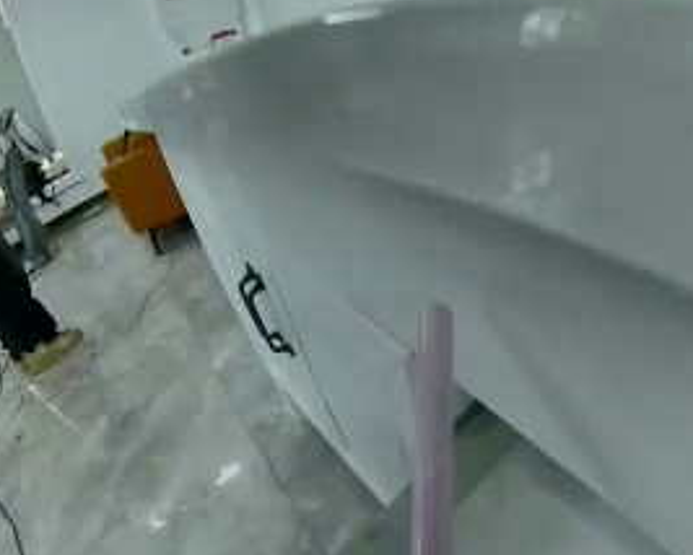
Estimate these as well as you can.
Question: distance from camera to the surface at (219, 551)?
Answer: Roughly 70.0 cm.

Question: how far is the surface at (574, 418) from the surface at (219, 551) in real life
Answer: Close to 86.7 cm.

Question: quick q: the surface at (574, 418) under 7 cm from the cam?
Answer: no

